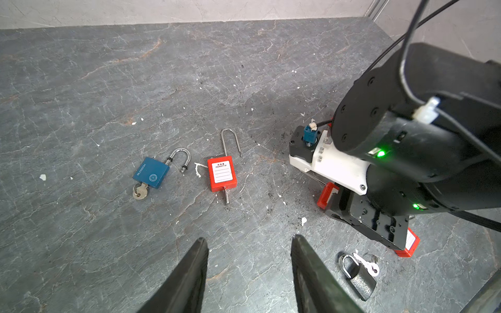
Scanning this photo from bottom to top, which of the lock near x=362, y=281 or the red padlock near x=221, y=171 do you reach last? the red padlock
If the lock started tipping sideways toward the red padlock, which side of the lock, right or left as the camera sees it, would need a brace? left
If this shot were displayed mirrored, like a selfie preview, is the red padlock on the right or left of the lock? right
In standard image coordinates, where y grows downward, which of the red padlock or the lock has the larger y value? the lock
